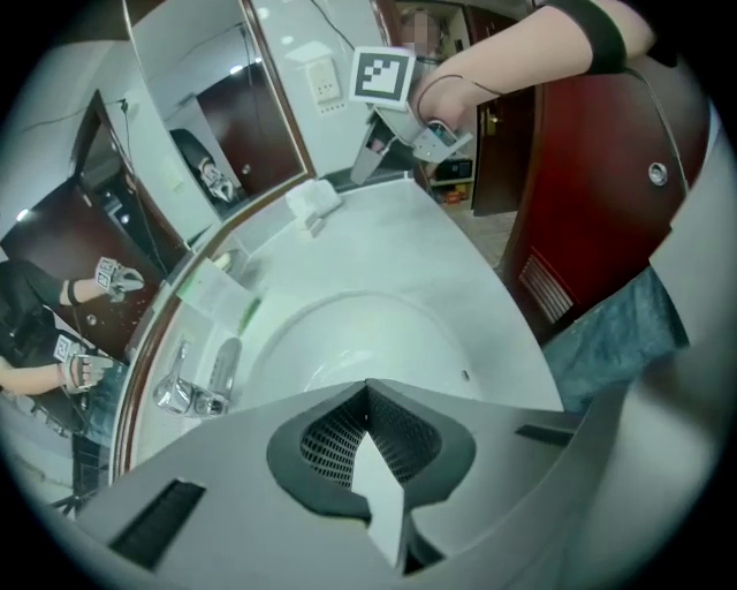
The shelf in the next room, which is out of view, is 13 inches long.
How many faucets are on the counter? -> One faucet
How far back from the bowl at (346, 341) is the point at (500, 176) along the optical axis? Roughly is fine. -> Approx. 92 cm.
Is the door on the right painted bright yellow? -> No, the door on the right is dark red.
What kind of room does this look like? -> It looks like a bathroom or washroom with a sink counter and a mirror.
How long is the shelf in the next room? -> The shelf in the next room is 13 inches long.
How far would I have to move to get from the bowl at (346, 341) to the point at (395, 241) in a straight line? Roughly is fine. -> Approx. 24 cm.
